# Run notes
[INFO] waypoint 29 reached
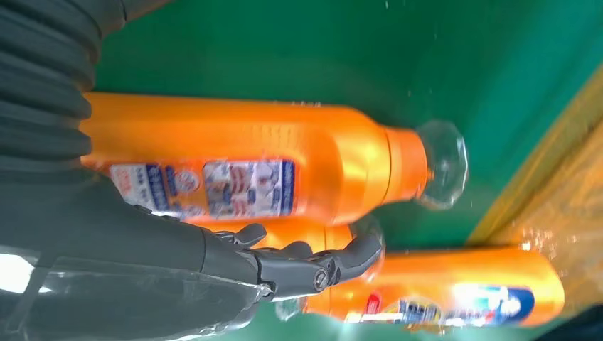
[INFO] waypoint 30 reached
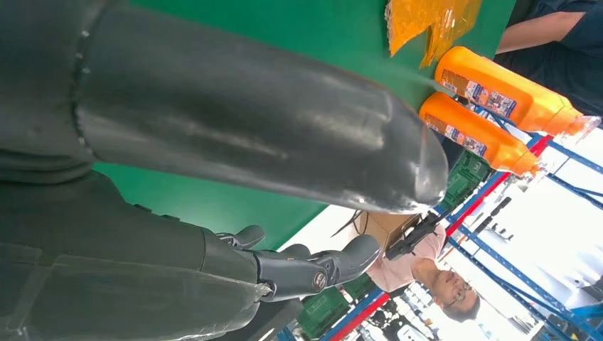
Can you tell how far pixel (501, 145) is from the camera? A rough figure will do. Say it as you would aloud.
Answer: Sixty-six centimetres
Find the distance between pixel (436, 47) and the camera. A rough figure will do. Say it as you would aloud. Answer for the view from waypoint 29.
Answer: Twenty-one centimetres
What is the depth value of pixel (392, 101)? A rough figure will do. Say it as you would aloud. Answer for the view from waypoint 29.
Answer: Twenty-three centimetres
